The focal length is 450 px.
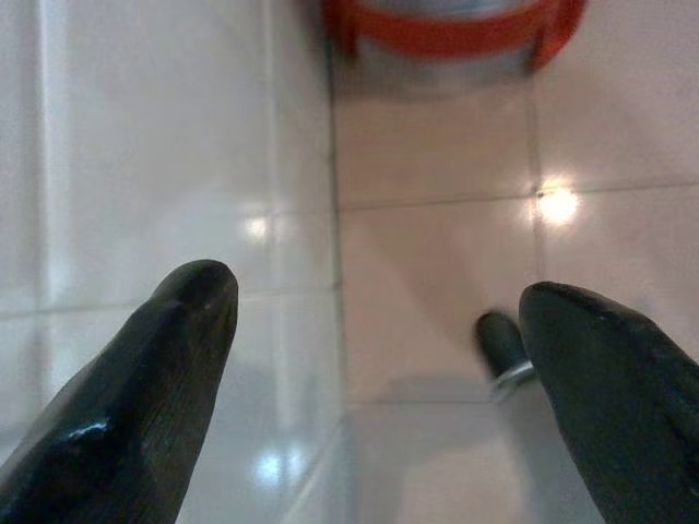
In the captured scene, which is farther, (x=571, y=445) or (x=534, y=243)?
(x=534, y=243)

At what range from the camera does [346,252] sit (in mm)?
660

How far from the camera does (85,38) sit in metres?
0.182

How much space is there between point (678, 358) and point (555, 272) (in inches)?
23.70

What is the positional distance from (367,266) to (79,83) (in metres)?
0.502

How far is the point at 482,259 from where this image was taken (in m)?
0.630

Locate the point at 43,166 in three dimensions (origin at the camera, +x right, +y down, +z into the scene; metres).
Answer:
(-0.114, -0.036, 0.160)

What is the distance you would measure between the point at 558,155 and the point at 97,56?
1.913ft

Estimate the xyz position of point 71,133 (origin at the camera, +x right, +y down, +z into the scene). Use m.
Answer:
(-0.112, -0.051, 0.172)

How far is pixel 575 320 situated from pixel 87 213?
7.06 inches

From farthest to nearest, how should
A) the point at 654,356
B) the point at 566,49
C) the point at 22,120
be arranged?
the point at 566,49 > the point at 22,120 > the point at 654,356

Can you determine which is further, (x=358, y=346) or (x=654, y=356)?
(x=358, y=346)

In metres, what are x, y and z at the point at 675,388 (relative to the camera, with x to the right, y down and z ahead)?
(0.044, 0.017, 0.060)

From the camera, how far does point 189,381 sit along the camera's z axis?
7.2 cm

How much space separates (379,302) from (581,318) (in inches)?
22.65

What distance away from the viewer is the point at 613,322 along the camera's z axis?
0.241ft

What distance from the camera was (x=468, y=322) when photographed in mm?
634

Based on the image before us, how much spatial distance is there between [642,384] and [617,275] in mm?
624

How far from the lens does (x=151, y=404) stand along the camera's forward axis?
2.39 inches

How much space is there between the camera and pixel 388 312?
65.1 cm

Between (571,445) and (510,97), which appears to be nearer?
(571,445)

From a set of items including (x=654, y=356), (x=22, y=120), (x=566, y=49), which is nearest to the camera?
(x=654, y=356)

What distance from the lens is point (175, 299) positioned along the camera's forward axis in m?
0.077
